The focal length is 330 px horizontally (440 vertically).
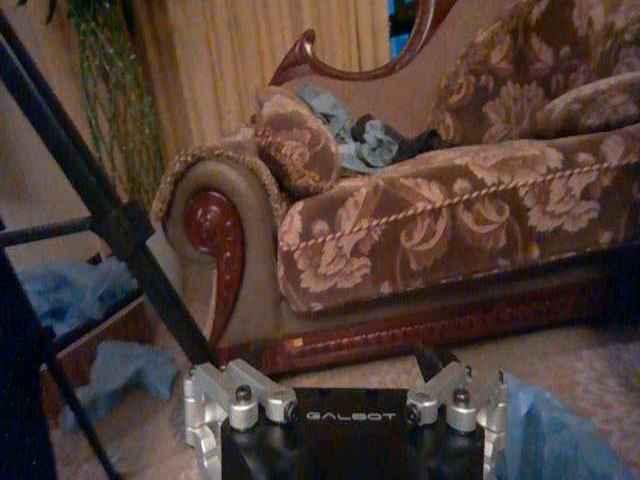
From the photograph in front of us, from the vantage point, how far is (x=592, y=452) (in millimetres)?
465

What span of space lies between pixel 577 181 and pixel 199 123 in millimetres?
2227

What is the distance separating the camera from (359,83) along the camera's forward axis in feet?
5.479

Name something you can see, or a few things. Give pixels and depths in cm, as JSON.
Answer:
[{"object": "bag", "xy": [548, 441], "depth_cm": 52.1}]

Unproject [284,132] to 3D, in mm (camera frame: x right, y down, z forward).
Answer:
(-120, -247, 963)

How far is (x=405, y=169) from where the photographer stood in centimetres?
104.7

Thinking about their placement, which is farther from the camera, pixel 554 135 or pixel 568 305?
pixel 554 135

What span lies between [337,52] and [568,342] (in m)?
1.841

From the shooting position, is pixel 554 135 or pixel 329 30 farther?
pixel 329 30

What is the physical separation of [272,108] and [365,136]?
19.53 inches

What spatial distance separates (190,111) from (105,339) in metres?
1.466

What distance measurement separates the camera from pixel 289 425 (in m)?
0.130

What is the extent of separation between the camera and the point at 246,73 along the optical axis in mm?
2276

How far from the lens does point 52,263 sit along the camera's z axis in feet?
3.886

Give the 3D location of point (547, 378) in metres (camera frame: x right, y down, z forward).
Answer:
(0.648, 0.294, 0.943)

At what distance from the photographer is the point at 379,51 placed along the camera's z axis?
7.249 ft

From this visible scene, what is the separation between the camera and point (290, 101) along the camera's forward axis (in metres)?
1.183
